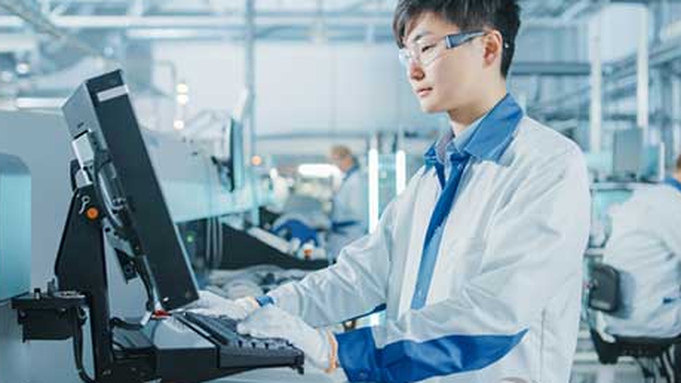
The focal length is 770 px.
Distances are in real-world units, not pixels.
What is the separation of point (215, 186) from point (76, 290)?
2.37m

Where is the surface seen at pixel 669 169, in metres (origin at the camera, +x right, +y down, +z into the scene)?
(2.79, -0.18, 6.62)

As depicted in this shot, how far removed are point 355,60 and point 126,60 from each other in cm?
256

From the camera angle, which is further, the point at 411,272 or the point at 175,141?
the point at 175,141

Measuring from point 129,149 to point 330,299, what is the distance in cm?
59

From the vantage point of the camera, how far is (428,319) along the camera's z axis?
1131 millimetres

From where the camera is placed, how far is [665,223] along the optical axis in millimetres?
3396

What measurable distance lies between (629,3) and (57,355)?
5.65 m

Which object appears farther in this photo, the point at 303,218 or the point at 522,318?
the point at 303,218

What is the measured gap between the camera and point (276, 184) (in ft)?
27.5

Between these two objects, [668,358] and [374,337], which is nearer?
[374,337]

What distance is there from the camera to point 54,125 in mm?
1626

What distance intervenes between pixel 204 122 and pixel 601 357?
13.5 ft

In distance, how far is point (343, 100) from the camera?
8.88 meters

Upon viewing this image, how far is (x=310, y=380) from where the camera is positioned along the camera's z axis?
1.65 metres

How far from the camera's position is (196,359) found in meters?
1.14

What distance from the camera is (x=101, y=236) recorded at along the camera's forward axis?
1.21 metres

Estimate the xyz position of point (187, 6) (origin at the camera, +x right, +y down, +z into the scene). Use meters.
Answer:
(-1.67, -2.02, 8.34)

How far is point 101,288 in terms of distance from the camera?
123cm

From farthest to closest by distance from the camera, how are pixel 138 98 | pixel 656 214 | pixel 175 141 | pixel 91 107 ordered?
1. pixel 138 98
2. pixel 656 214
3. pixel 175 141
4. pixel 91 107

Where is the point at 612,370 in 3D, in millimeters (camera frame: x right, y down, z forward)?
(1287, 848, 3706)

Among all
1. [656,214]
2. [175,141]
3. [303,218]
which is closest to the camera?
[175,141]

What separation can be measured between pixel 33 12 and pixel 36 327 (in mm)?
2122
